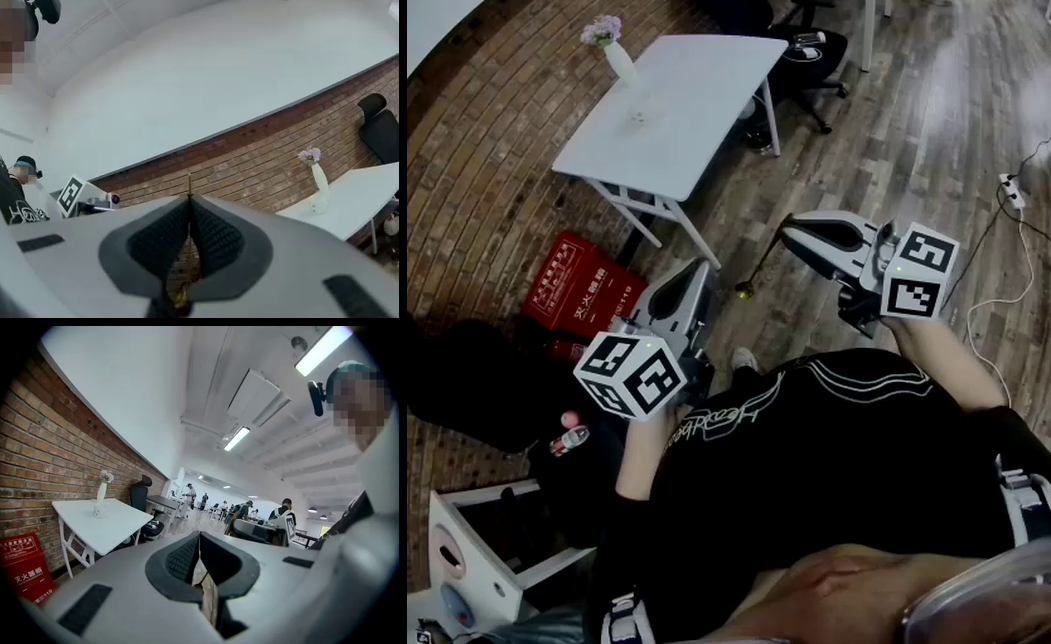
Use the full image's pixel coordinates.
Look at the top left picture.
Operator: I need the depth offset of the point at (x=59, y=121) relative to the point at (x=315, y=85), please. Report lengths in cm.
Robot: The depth of the point at (x=59, y=121) exceeds that of the point at (x=315, y=85) by 59.9 centimetres.
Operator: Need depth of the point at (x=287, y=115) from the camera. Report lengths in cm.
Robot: In camera coordinates, the point at (x=287, y=115) has a depth of 105.5 centimetres.
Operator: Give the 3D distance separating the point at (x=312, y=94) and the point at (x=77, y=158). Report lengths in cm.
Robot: The distance from the point at (x=312, y=94) to the point at (x=77, y=158) is 234.7 centimetres.
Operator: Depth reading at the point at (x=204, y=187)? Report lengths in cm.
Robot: Seen from the camera, the point at (x=204, y=187) lies at a depth of 113.5 centimetres.
